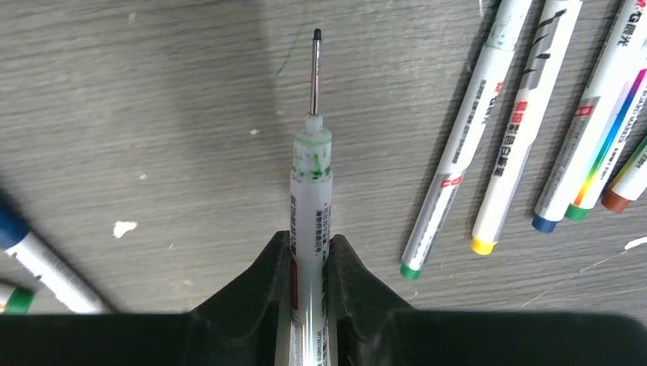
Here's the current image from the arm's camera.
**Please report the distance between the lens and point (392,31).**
137 mm

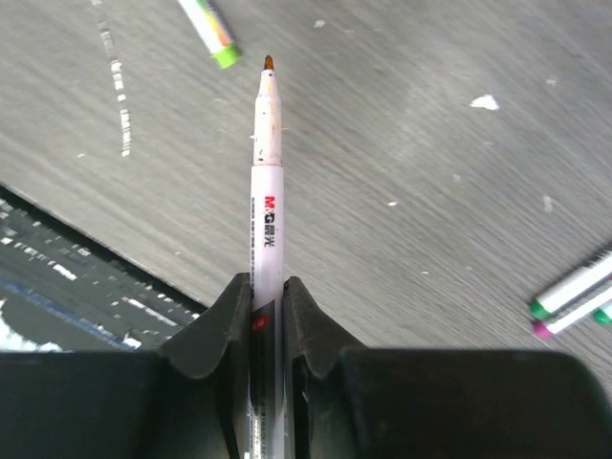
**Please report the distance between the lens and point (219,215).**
231 mm

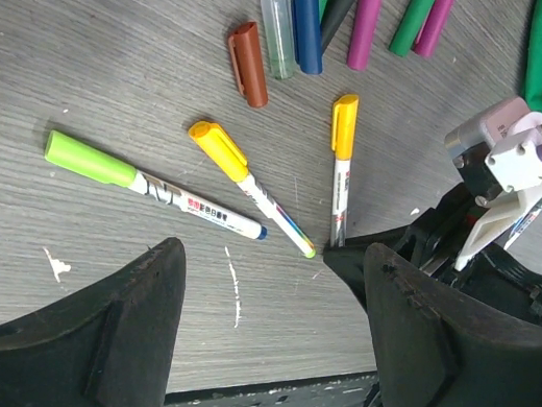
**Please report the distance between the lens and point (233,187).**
263 mm

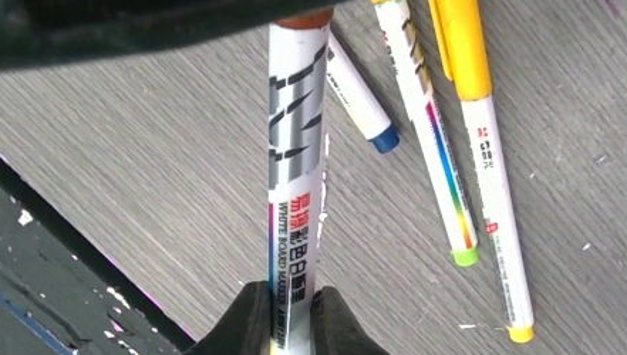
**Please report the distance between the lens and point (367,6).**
205 mm

